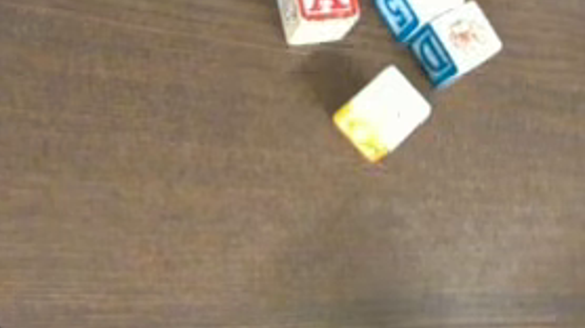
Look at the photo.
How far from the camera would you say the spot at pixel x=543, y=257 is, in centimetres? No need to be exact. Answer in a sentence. Seen from the camera, the spot at pixel x=543, y=257 lies at a depth of 36 centimetres.
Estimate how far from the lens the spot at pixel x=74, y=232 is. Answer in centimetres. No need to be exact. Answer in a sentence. Relative to the camera, the spot at pixel x=74, y=232 sits at a depth of 31 centimetres.
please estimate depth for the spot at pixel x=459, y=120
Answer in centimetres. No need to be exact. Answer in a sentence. The spot at pixel x=459, y=120 is at a depth of 37 centimetres.
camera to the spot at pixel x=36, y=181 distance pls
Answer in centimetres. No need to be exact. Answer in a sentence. From where the picture was taken, the spot at pixel x=36, y=181 is about 31 centimetres away.
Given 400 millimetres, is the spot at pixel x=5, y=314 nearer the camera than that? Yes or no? Yes
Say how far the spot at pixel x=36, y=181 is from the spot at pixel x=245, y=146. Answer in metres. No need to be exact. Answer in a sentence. Measured in 3D, the distance from the spot at pixel x=36, y=181 to the spot at pixel x=245, y=146 is 0.09 metres.
